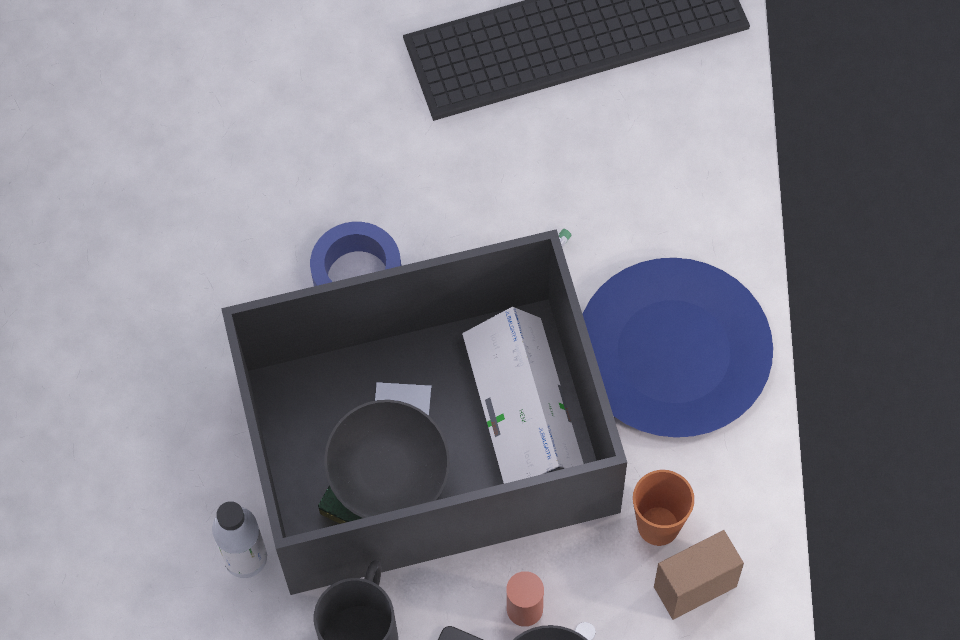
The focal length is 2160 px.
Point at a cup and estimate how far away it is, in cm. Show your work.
Location: (662, 505)
Opposite edges: (664, 470), (664, 544)
Size in pixels = 544 - 470 = 74 px
Actual size ≈ 8.8 cm
Depth = focal length · actual size / size in pixels = 2160 · 8.8 / 74 = 256.9 cm
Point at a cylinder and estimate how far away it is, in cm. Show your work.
Location: (525, 598)
Opposite edges: (506, 599), (543, 599)
Size in pixels = 543 - 506 = 37 px
Actual size ≈ 4.2 cm
Depth = focal length · actual size / size in pixels = 2160 · 4.2 / 37 = 245.2 cm
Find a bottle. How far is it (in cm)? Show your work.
Location: (239, 540)
Opposite edges: (217, 546), (260, 532)
Size in pixels = √((260 - 217)² + (546 - 532)²) = 45 px
Actual size ≈ 5.1 cm
Depth = focal length · actual size / size in pixels = 2160 · 5.1 / 45 = 244.8 cm
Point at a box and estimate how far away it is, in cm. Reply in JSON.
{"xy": [698, 574], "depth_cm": 242.8}
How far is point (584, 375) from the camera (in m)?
2.507
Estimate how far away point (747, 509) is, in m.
2.555
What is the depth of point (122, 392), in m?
2.629
